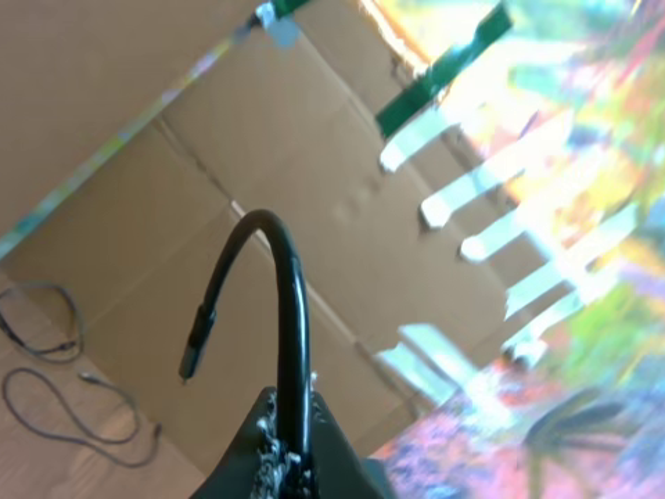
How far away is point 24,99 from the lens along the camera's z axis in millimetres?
494

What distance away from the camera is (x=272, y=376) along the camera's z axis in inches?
36.46

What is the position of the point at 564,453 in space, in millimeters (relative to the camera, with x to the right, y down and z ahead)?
(495, 438, 999)

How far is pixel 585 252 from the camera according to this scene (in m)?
0.951

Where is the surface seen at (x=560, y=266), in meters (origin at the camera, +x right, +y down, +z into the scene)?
(0.460, 0.035, 0.949)

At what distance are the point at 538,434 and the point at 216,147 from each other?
0.896m

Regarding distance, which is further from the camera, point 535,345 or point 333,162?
point 535,345

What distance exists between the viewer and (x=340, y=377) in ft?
3.075

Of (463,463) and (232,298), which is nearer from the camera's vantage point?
(232,298)

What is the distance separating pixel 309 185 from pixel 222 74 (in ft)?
0.870

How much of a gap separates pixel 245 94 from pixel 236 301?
15.85 inches

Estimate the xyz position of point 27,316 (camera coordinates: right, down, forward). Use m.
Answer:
(-0.590, 0.130, 0.819)

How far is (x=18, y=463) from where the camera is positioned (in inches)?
23.76

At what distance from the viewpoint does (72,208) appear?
844 mm

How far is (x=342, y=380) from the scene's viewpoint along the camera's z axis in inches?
36.94

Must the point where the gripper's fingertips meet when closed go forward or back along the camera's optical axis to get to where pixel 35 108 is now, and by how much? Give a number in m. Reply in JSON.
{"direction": "forward", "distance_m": 0.432}

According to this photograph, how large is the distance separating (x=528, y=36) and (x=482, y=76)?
116mm

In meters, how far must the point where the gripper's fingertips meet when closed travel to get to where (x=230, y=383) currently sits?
0.886

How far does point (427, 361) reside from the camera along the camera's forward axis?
95.0cm

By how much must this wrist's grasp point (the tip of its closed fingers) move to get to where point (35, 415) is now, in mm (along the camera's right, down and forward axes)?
(-469, 233, 587)

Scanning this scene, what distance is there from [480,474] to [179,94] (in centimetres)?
100.2

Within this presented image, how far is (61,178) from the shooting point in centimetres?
76.5

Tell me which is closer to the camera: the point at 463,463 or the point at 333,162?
the point at 333,162

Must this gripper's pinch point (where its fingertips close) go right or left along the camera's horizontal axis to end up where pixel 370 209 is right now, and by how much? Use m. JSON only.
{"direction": "right", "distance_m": 0.081}

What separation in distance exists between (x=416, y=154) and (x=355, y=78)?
0.187 m
